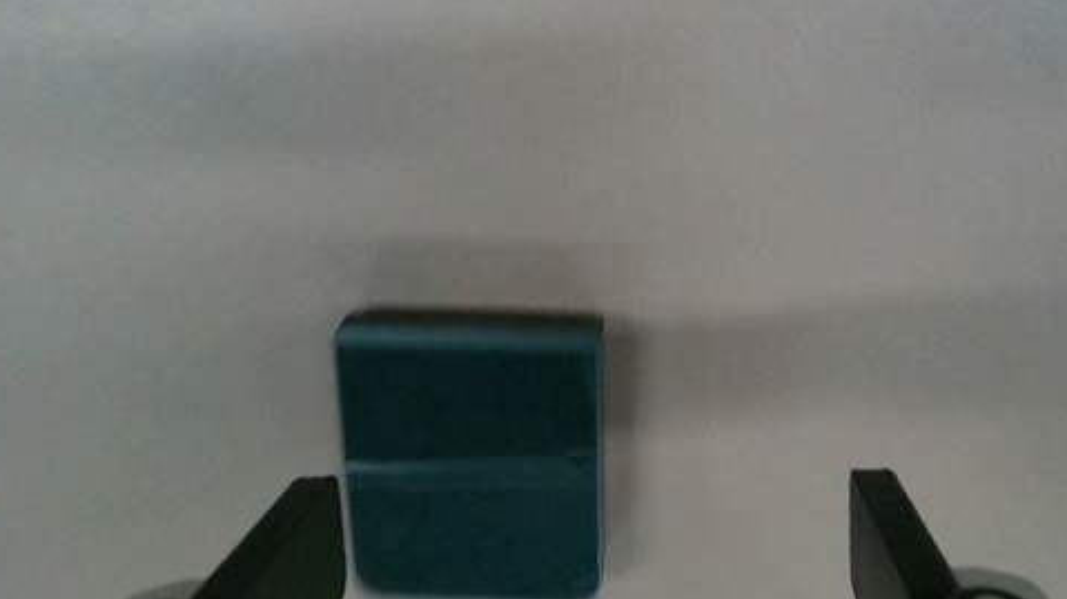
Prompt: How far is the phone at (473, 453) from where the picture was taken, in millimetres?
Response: ~227 mm.

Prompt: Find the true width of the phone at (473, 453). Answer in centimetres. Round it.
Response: ~7 cm.

